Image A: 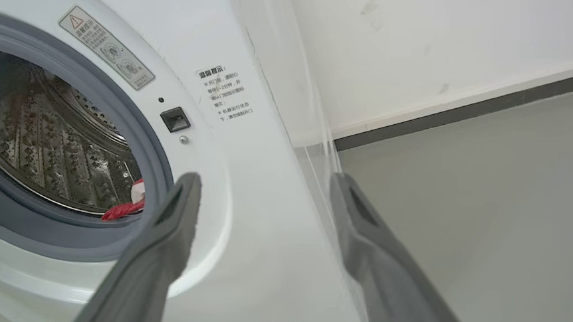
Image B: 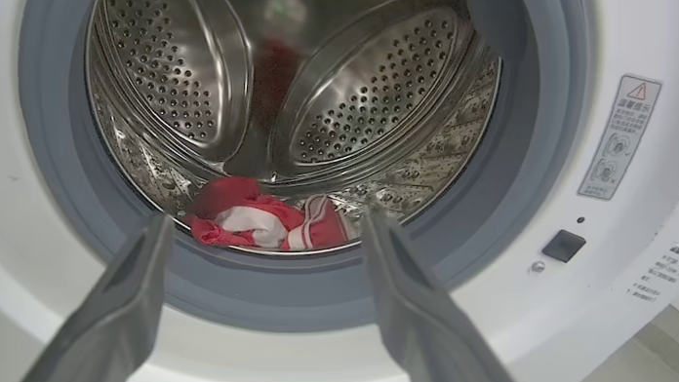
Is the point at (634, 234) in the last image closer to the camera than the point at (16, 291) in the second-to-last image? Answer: yes
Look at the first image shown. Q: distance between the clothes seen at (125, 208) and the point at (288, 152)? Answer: about 332 millimetres
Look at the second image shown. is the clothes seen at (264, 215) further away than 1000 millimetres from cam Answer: no
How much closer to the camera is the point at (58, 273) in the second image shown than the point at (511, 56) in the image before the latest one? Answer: 496 millimetres
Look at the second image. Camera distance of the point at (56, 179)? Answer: about 298 millimetres
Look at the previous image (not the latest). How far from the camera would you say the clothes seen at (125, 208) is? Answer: about 498 millimetres
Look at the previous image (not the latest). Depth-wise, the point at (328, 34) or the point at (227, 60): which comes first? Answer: the point at (227, 60)
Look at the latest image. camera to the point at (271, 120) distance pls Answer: about 711 millimetres
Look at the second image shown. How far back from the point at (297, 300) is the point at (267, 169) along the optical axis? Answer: about 364 millimetres
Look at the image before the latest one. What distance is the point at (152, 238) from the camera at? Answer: about 81 millimetres
